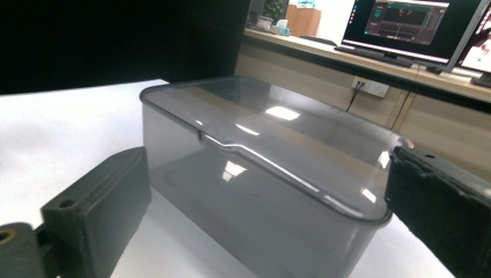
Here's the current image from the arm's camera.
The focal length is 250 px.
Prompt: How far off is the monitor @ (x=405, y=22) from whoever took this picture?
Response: Approximately 143 centimetres.

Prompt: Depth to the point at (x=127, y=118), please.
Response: Approximately 41 centimetres.

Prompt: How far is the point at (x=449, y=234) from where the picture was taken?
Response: Approximately 7 centimetres.

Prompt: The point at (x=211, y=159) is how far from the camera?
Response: Approximately 20 centimetres.

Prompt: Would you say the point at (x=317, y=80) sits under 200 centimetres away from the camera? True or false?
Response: True.

